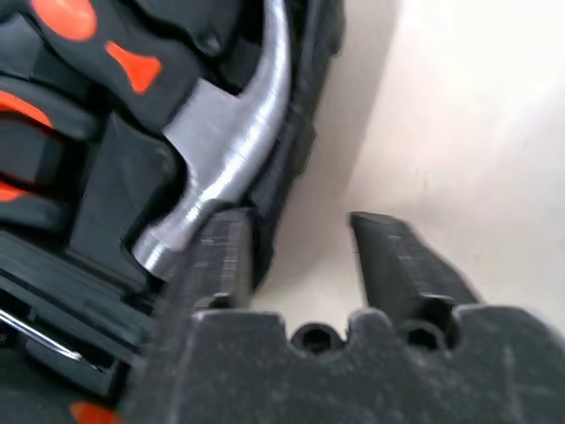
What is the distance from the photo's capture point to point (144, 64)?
0.341ft

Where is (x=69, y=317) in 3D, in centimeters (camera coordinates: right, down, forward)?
(-6.6, 3.4, 10.8)

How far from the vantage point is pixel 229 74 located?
112 millimetres

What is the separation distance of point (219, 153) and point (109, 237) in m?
0.042

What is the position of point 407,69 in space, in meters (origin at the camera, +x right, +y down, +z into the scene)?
(0.044, -0.048, 0.118)

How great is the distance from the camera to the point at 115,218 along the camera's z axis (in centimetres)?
10.7

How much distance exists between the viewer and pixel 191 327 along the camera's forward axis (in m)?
0.055

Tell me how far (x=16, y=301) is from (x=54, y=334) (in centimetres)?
2.0

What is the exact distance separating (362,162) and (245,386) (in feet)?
0.299

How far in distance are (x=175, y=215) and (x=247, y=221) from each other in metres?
0.023

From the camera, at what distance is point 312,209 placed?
0.399 ft

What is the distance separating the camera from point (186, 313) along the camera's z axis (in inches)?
2.46

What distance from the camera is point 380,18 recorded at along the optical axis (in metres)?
0.121

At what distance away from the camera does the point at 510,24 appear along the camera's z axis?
11.2cm

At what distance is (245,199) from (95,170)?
0.052 metres

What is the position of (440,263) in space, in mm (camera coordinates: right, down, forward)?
(33, 11, 71)

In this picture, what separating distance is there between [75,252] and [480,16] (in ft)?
0.500

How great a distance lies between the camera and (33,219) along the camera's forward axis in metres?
0.114
